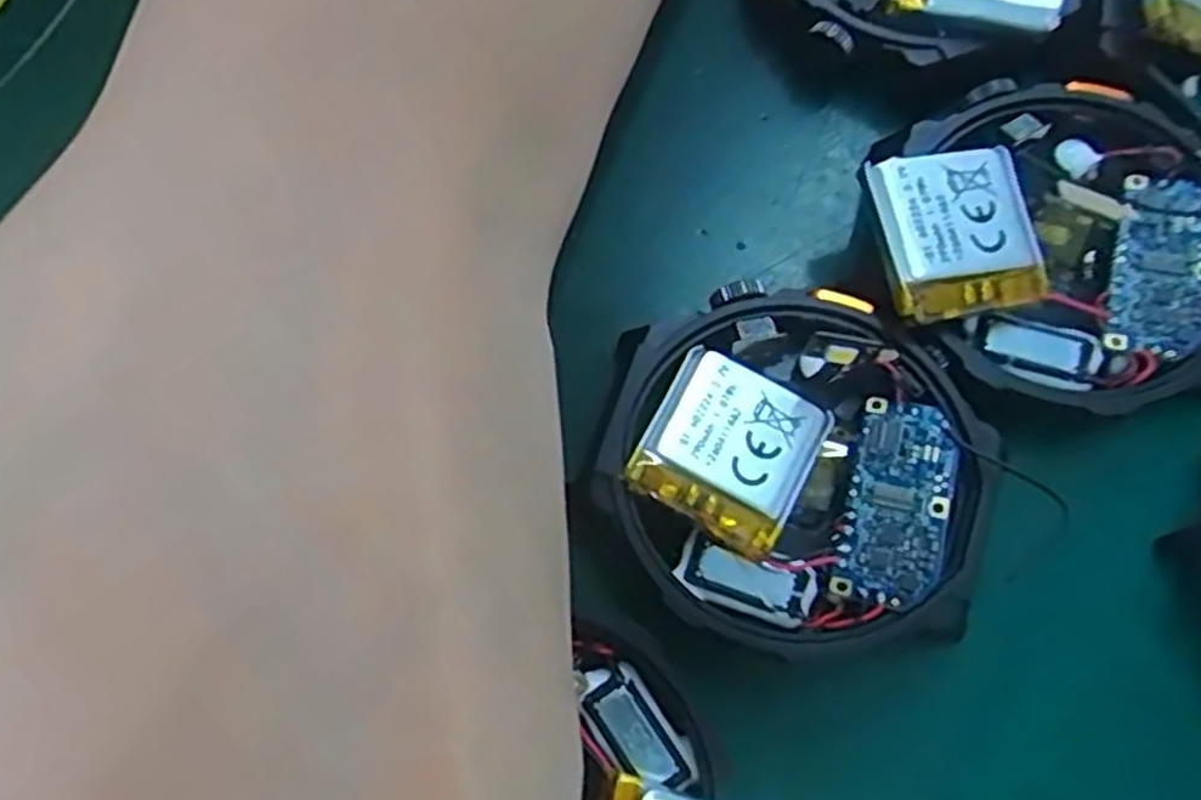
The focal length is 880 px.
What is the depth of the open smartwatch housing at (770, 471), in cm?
11.8
